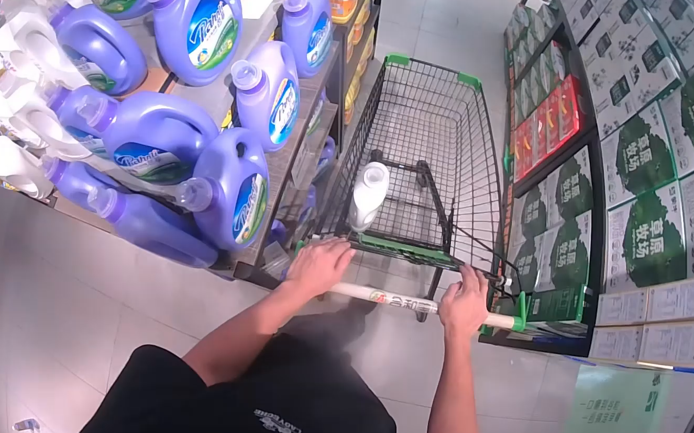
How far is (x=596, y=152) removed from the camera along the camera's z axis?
86.7 cm

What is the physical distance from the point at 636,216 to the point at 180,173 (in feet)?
3.83

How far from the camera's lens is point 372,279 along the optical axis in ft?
5.12

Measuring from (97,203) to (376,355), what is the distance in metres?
1.32

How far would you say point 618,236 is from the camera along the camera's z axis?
0.71m

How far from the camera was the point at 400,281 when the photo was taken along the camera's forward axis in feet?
4.97

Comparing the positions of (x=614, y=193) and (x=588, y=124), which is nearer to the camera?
(x=614, y=193)

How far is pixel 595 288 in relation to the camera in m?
0.75

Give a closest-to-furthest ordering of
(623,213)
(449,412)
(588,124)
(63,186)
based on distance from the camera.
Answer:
(449,412), (63,186), (623,213), (588,124)

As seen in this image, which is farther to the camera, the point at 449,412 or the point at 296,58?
the point at 296,58

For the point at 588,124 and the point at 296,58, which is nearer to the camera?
the point at 296,58

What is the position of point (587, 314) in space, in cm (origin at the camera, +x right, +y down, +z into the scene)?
(74.0, 27.4, 74.3)

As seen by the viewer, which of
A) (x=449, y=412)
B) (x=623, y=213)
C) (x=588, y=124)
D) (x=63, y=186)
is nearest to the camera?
(x=449, y=412)

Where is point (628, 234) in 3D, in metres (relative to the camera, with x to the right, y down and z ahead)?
(0.815, 0.025, 0.661)

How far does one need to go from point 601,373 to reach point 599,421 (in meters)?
0.38

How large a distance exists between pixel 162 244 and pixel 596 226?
1.20m

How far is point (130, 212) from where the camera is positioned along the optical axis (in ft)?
1.58

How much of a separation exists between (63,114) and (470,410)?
102.2 cm

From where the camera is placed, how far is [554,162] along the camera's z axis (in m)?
1.16

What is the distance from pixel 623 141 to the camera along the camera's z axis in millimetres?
722

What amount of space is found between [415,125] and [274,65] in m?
0.79

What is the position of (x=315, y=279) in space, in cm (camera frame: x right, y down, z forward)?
(-5.7, 11.3, 57.0)

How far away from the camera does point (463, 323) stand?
1.861 feet
